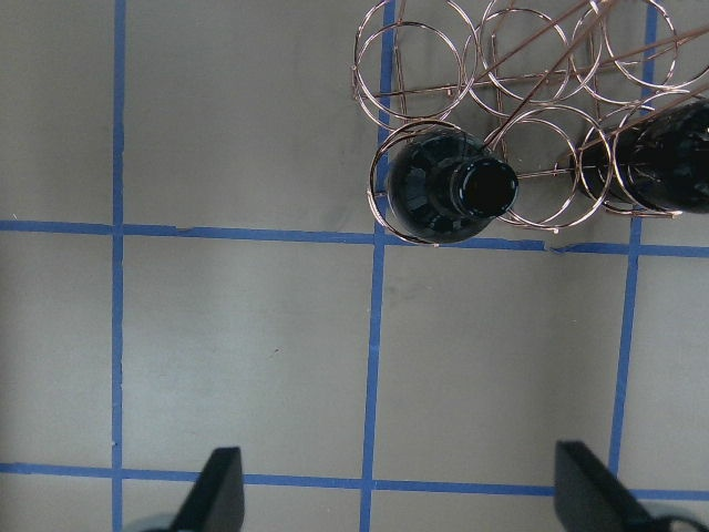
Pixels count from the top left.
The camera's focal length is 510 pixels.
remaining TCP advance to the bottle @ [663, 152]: 6.8 inches
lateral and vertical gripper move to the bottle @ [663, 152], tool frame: right by 7.1 inches and up by 4.5 inches
